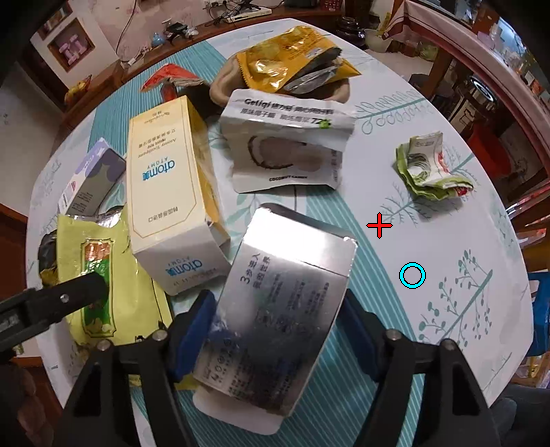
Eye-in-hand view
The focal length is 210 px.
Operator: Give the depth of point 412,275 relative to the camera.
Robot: Approx. 0.12 meters
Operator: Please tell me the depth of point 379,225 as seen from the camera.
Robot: Approx. 0.14 meters
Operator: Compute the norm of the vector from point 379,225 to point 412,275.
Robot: Approx. 0.04 meters
